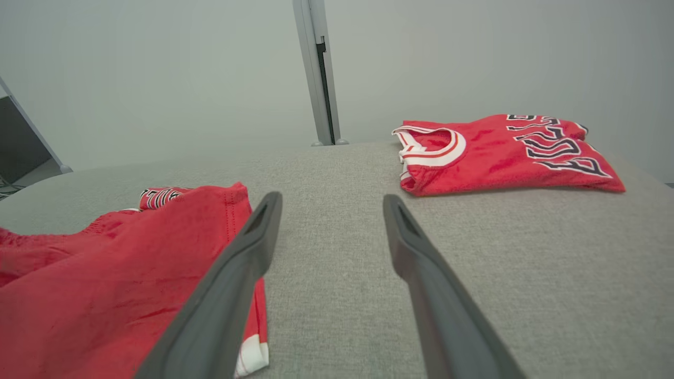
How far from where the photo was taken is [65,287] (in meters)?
0.146

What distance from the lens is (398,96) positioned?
649 mm

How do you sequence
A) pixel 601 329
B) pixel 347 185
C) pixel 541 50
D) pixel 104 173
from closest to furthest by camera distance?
pixel 601 329 < pixel 347 185 < pixel 104 173 < pixel 541 50

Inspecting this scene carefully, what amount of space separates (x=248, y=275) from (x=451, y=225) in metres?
0.204

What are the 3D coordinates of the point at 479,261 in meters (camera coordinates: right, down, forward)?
(0.111, 0.059, 0.199)

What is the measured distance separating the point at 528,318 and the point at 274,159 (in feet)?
1.143

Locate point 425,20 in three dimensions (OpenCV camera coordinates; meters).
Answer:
(0.192, -0.355, 0.556)

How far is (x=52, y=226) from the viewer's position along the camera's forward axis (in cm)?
32.3

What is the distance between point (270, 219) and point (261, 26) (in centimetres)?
64.4

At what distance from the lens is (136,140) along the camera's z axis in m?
0.800

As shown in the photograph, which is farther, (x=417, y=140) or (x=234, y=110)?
(x=234, y=110)

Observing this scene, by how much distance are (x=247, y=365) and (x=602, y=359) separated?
20.6 centimetres

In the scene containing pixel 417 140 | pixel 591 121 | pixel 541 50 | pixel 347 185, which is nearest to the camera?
pixel 347 185

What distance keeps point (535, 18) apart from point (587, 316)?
0.631 meters

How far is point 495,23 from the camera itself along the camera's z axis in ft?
1.785

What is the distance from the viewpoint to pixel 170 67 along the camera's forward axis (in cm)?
66.4

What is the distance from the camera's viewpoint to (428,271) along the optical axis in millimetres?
73

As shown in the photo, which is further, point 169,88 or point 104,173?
point 169,88

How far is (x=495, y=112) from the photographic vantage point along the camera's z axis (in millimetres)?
643

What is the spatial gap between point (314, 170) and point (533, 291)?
25.7cm

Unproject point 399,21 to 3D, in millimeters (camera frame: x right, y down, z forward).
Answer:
(139, -357, 563)

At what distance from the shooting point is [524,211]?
0.238 meters

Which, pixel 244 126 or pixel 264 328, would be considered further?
pixel 244 126
